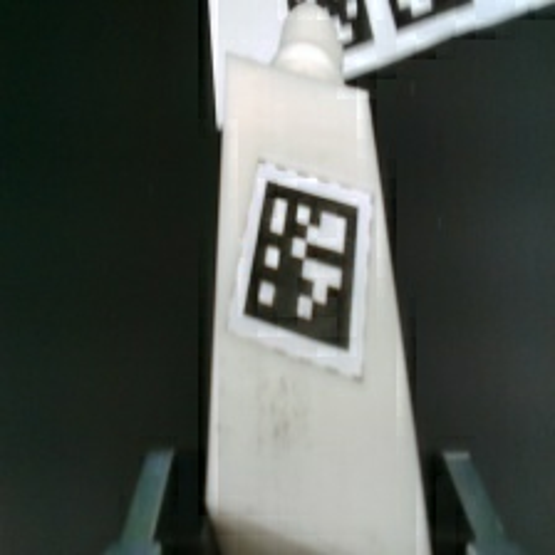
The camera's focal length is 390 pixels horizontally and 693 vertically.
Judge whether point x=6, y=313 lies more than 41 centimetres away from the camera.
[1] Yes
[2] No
2
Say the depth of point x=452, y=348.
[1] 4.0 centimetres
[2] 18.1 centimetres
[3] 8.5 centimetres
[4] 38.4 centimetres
2
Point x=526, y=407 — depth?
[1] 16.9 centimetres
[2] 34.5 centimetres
1
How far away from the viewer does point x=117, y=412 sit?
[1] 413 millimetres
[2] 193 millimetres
2
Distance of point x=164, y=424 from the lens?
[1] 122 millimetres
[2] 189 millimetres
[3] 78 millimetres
2
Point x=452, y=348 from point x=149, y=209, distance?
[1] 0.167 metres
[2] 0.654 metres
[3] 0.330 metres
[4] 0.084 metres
1
